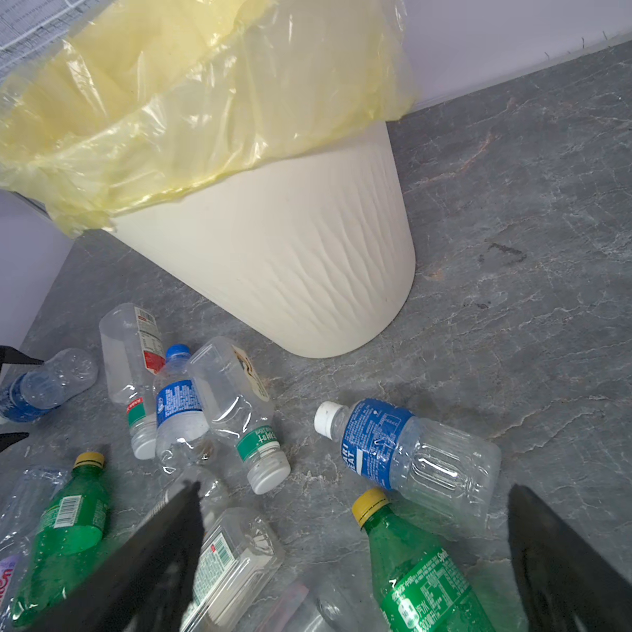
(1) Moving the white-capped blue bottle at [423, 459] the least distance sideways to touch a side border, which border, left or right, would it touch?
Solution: Right.
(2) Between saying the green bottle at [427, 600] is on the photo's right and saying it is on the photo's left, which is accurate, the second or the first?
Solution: The first.
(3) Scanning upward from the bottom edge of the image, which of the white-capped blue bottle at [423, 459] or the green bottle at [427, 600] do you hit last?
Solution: The white-capped blue bottle.
